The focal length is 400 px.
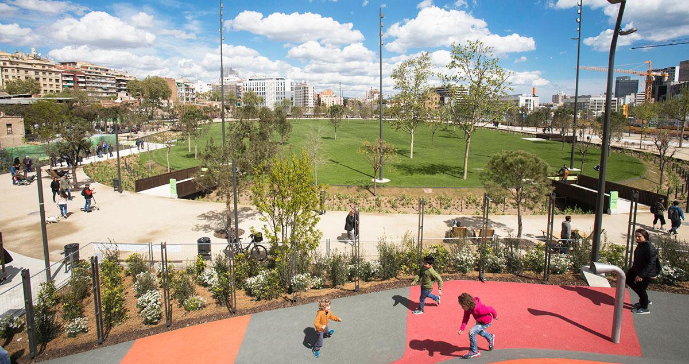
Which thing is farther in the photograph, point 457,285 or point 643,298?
point 457,285

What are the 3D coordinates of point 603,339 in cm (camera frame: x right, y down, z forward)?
(566, 345, 864)

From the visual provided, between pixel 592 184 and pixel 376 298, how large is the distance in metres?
21.7

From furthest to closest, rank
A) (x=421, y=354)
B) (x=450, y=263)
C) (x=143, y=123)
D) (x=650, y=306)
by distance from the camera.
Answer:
1. (x=143, y=123)
2. (x=450, y=263)
3. (x=650, y=306)
4. (x=421, y=354)

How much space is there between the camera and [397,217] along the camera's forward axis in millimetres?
20906

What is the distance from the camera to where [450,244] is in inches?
588

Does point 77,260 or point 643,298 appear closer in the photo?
point 643,298

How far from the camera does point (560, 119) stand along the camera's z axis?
227 ft

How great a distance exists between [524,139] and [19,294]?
66114mm

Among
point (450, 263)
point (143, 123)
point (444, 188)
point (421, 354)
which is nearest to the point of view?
point (421, 354)

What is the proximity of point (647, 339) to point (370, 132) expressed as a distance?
218 feet

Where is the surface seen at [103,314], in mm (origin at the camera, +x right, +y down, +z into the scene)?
(-6372, 3516, 10453)

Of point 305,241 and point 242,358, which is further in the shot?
point 305,241

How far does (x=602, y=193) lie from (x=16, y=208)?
27.3m

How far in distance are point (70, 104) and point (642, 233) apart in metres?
82.4

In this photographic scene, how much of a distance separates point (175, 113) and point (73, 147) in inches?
1508

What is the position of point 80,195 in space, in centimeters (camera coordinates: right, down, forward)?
(-1650, 84, 2466)

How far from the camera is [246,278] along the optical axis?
12.4 meters

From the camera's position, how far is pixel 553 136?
220 ft

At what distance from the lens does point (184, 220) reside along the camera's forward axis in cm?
1970

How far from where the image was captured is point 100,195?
24.5 m

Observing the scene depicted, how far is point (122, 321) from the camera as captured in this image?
35.0 feet

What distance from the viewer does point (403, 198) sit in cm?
2455
